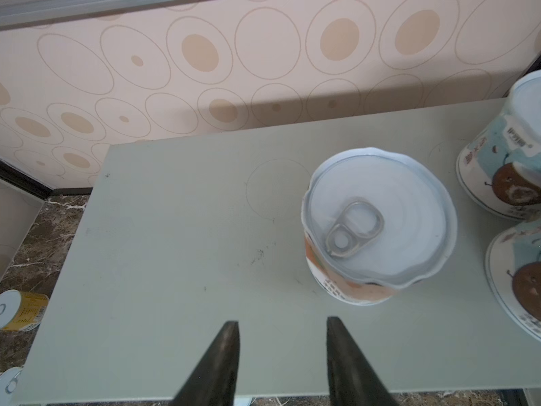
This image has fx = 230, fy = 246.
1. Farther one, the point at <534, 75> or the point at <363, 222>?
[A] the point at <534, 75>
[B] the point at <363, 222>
[A]
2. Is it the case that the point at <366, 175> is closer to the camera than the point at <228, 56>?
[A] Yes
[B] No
[A]
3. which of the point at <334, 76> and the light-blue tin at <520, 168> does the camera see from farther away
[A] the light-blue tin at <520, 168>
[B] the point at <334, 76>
[B]
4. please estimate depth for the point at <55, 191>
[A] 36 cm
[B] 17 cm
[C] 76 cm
[C]
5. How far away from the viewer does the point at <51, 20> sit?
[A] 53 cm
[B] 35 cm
[B]
